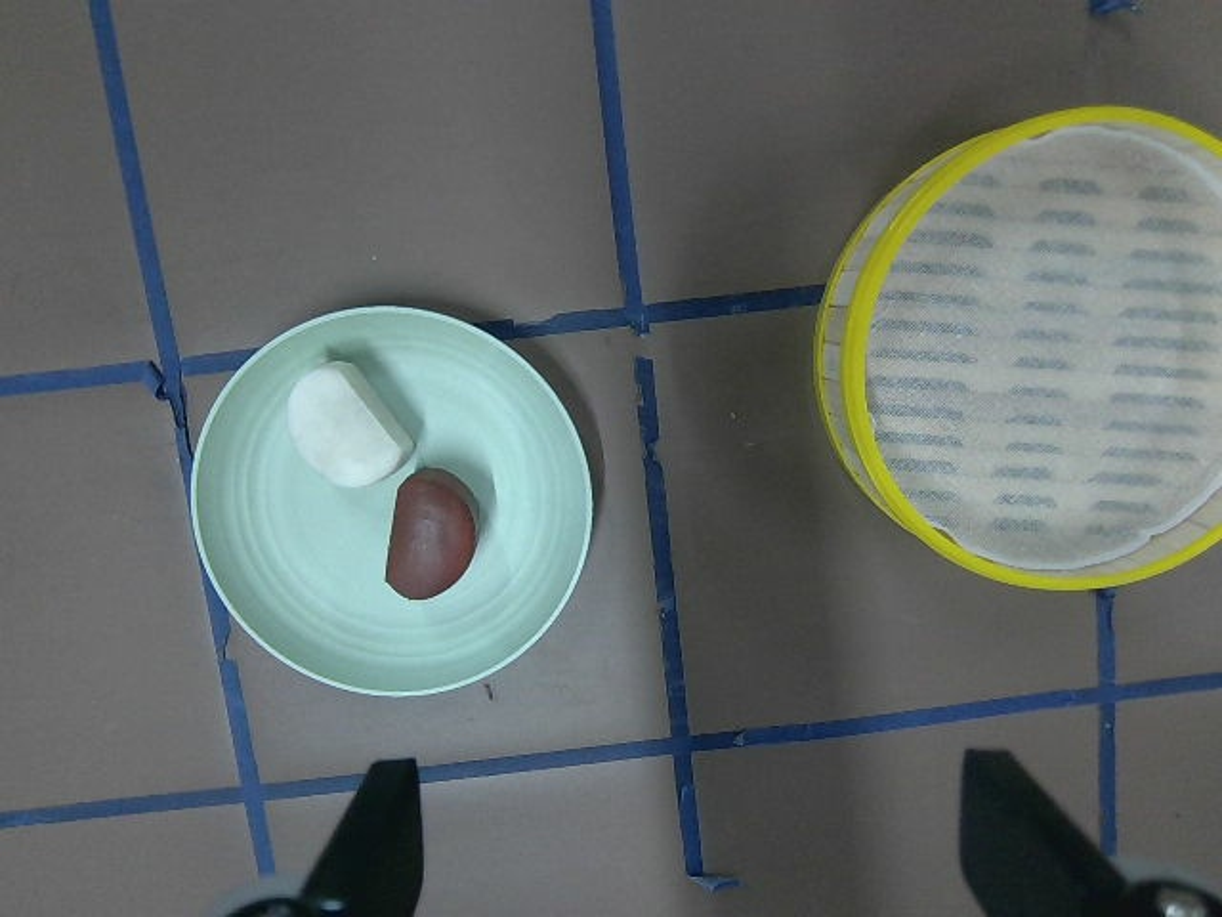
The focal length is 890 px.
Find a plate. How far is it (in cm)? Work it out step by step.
Location: (291, 543)
Endpoints: (191, 500), (590, 500)
Size in the image = 590 - 191 = 399 px
True size ≈ 19.9 cm
Distance = focal length × true size / size in the image = 890 × 19.9 / 399 = 44.4 cm
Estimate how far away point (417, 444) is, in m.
0.463
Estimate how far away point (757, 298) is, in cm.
45.8
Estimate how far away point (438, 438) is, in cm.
46.3
